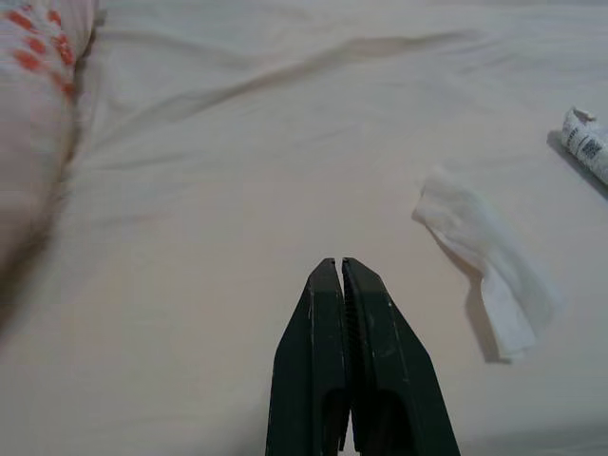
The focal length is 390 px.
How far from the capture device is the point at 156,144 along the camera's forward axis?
0.29 m

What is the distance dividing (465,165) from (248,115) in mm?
163

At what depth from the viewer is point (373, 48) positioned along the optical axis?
32.1cm

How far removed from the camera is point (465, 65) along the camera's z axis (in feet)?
0.95

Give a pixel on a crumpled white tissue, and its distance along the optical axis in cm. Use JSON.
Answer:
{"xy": [484, 265], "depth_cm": 18.6}

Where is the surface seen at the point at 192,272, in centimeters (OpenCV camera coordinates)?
(-6.4, 2.9, 21.5)

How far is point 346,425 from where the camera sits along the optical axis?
0.07 m

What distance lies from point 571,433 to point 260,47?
0.34 meters

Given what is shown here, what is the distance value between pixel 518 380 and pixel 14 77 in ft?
1.18

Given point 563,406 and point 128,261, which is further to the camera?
point 128,261

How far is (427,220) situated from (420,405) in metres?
0.16

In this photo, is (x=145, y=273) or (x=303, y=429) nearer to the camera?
(x=303, y=429)

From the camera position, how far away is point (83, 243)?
23.9 cm

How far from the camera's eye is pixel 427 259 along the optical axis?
0.20 m

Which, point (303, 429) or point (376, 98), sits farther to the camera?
point (376, 98)

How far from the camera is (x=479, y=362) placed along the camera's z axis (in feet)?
0.54

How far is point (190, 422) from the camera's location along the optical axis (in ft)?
0.55

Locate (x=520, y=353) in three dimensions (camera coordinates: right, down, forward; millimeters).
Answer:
(92, 57, 164)
